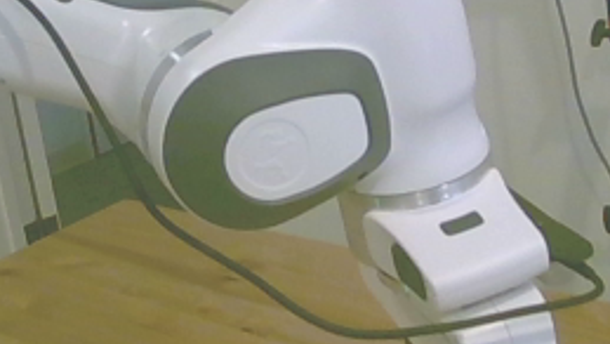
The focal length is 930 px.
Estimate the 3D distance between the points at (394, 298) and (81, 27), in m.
0.246
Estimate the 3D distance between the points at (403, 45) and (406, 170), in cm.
6.5
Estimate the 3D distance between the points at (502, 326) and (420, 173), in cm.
8.2
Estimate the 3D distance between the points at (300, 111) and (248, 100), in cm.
2.5
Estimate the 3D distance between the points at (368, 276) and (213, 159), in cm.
23.2
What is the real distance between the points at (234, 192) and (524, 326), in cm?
15.2
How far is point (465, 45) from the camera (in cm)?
46.1
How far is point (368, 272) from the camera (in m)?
0.605
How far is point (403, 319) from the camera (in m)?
0.553
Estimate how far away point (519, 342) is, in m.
0.436
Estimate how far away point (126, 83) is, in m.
0.509
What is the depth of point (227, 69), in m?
0.419
